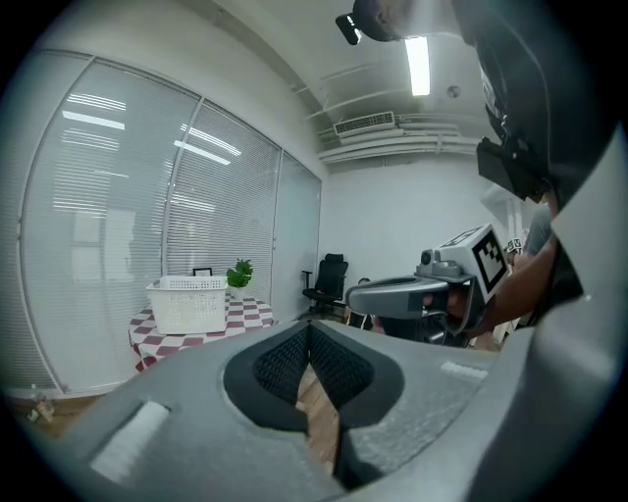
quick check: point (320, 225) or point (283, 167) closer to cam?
Point (283, 167)
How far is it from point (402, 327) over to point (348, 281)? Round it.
2.5 m
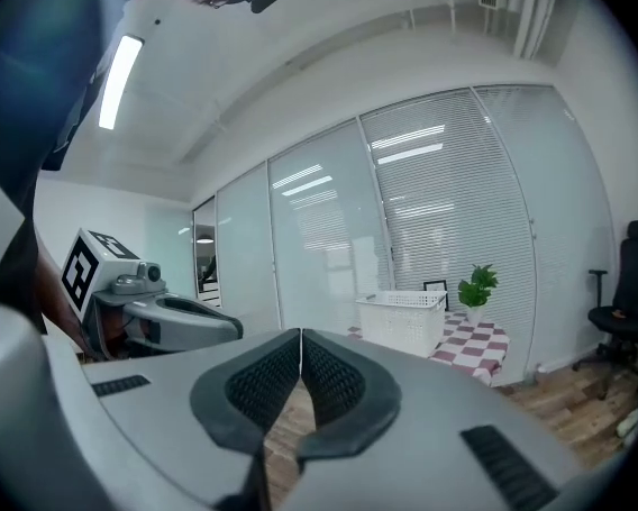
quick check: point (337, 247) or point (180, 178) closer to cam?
Point (337, 247)
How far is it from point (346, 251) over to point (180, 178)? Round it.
3.5 m
